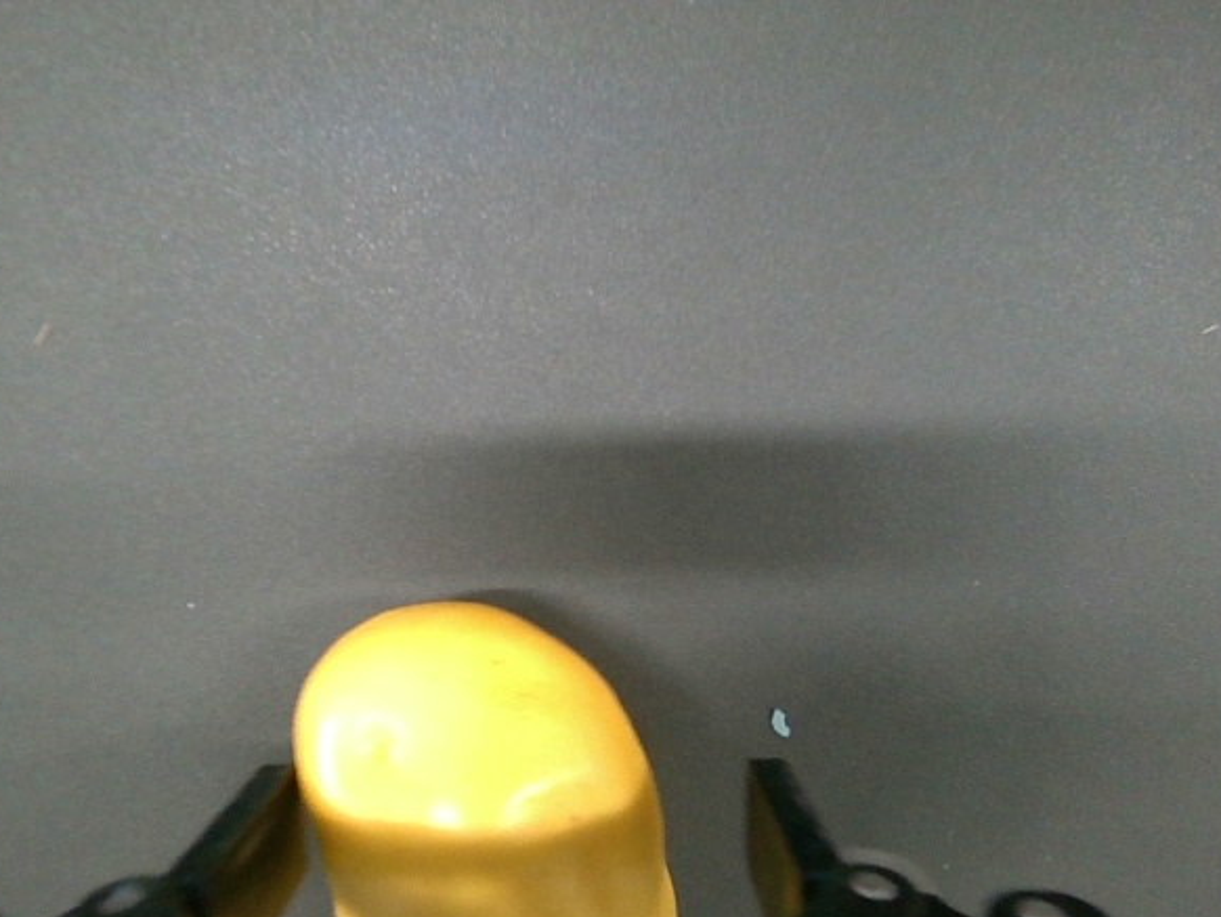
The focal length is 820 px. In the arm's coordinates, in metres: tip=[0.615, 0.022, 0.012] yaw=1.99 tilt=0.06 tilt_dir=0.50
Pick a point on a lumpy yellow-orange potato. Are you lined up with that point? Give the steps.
Lumpy yellow-orange potato: at (477, 785)
Where the gripper would land: (528, 820)
Error right in the image ≈ -0.004 m
Error up in the image ≈ 0.027 m
Image right, in the arm's axes = (cos(yaw), sin(yaw)) = (cos(1.99), sin(1.99)) = (-0.407, 0.913)
Image up, in the arm's axes = (-sin(yaw), cos(yaw)) = (-0.913, -0.407)
Move = error right · image right + error up · image up = -0.004 · (-0.407, 0.913) + 0.027 · (-0.913, -0.407) = (-0.023, -0.015) m
Goal = tip + move = (0.615, 0.022) + (-0.023, -0.015) = (0.592, 0.007) m
Length of the move = √((-0.023)² + (-0.015)²) = 0.027 m
Lined up (within 0.02 m)? 0.027 ≥ 0.02, so no
